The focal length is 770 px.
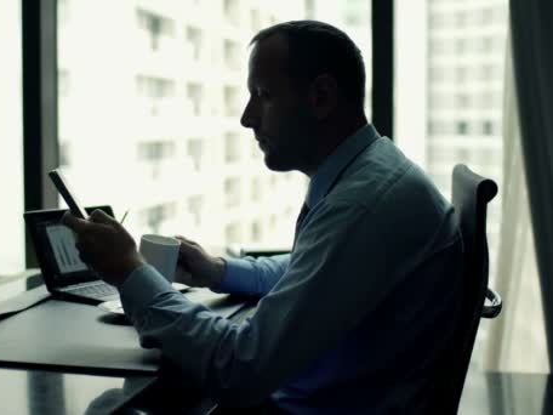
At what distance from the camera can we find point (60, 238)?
1.54 metres

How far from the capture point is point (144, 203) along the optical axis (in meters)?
2.88

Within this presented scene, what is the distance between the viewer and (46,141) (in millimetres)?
2641

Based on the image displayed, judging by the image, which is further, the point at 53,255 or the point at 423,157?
the point at 423,157

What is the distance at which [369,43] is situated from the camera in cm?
251

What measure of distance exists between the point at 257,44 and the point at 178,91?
65.6 inches

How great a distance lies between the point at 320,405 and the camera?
107 cm

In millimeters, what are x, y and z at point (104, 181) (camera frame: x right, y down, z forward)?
(-648, -98, 2883)

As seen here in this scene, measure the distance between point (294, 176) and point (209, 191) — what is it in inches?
13.5

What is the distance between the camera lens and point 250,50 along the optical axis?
1.24 metres

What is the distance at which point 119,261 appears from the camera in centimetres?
108

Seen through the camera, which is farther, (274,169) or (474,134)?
(474,134)

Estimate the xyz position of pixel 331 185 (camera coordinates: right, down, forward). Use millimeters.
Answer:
(85, -35, 1202)

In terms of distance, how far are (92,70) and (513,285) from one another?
65.3 inches

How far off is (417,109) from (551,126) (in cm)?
46

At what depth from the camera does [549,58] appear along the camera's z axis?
7.60 feet

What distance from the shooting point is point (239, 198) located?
291 centimetres

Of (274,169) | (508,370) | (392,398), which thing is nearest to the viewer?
(392,398)

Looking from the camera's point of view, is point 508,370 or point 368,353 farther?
point 508,370

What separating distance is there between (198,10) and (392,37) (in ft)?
2.49

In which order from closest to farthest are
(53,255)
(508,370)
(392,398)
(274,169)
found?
(392,398) → (274,169) → (53,255) → (508,370)

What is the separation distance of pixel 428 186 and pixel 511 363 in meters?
1.60

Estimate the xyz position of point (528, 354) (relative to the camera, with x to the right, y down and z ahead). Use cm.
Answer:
(80, 47, 248)
